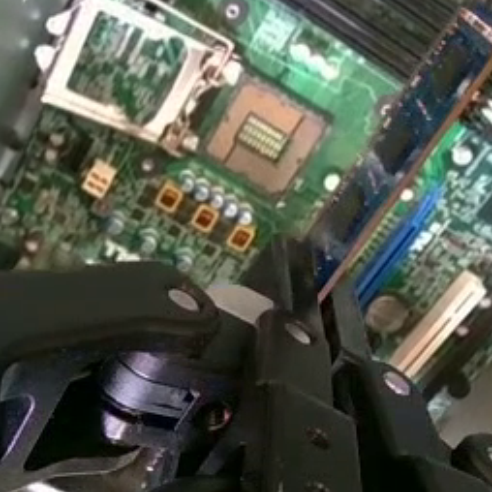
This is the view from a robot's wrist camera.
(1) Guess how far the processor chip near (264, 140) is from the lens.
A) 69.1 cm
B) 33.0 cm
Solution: B
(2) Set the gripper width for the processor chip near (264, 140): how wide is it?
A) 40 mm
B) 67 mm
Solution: A
